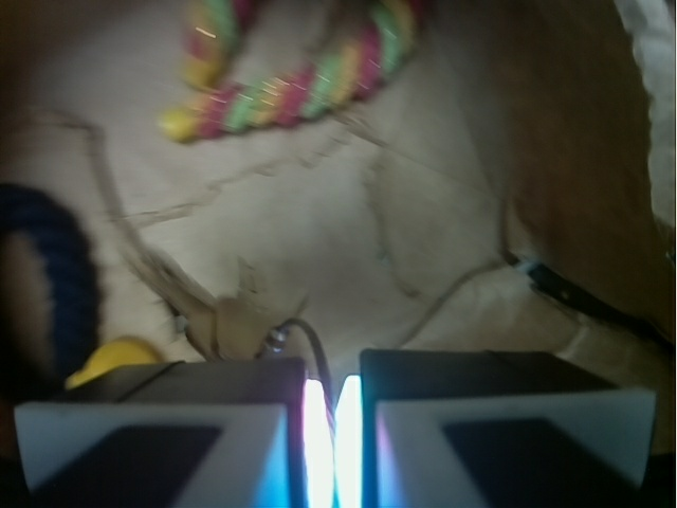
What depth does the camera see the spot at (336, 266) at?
16.8 cm.
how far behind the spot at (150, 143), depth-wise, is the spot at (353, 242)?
2.4 cm.
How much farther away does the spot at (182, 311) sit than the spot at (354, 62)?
2.3 cm.
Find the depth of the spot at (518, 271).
15.5 cm.
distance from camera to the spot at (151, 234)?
15.0 cm.
